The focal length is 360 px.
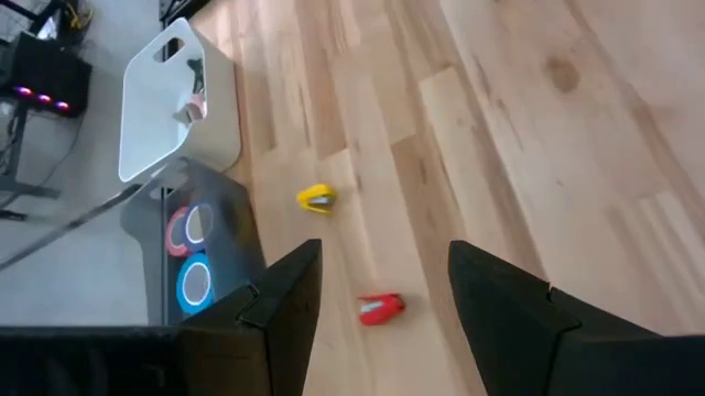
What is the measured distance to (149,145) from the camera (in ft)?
1.605

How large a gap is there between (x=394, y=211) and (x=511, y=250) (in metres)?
0.104

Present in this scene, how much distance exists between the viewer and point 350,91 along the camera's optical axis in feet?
1.270

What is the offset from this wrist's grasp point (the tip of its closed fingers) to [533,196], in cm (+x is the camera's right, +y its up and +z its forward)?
(12.5, 2.3, 16.0)

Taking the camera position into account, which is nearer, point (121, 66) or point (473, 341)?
point (473, 341)

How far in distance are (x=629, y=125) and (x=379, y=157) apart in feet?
0.646

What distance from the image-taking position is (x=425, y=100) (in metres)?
0.337

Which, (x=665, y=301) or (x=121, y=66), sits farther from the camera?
(x=121, y=66)

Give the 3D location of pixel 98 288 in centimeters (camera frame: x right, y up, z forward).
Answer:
(-165.0, -56.3, 227.1)

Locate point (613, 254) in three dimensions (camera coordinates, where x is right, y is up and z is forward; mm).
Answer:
(173, -36, 236)

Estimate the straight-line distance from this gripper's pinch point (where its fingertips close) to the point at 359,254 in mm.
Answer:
228

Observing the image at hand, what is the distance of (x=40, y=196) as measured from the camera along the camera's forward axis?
10.110ft

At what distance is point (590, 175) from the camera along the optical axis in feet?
0.832

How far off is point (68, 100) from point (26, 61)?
35.5 centimetres

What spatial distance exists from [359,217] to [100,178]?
9.661 ft

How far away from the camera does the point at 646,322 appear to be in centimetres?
22.0

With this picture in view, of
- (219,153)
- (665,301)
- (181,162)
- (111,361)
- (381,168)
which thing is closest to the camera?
(111,361)

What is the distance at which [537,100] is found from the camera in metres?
0.284

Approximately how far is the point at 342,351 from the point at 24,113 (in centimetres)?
402.5

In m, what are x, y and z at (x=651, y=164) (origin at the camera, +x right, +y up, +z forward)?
(0.199, 0.025, 0.237)

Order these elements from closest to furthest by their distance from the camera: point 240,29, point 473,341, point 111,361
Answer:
1. point 111,361
2. point 473,341
3. point 240,29

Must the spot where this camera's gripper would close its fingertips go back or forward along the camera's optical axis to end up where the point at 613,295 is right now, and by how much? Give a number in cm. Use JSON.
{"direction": "forward", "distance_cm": 12.2}

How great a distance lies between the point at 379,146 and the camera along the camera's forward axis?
351 millimetres

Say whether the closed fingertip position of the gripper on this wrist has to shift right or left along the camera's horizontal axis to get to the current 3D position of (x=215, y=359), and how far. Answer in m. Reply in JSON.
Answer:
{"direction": "left", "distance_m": 0.026}

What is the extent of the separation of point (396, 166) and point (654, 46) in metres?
0.210

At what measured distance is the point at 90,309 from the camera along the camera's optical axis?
7.406 feet

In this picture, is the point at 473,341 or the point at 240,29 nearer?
the point at 473,341
